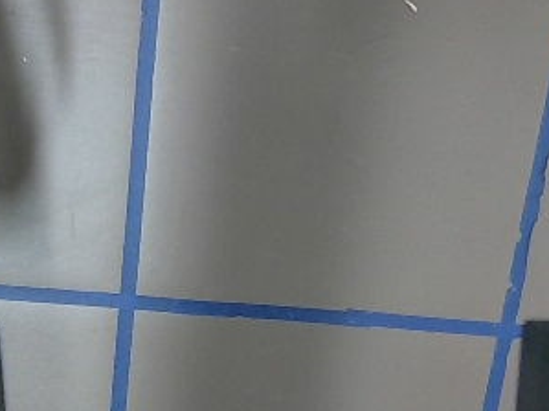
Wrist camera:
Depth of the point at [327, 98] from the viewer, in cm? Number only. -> 50.1
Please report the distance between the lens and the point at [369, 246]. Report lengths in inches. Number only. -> 21.1
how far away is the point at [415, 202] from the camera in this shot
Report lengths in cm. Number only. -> 52.8
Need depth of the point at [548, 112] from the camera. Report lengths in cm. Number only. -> 51.7
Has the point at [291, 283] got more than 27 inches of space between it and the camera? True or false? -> false
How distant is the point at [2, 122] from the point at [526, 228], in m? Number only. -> 0.320
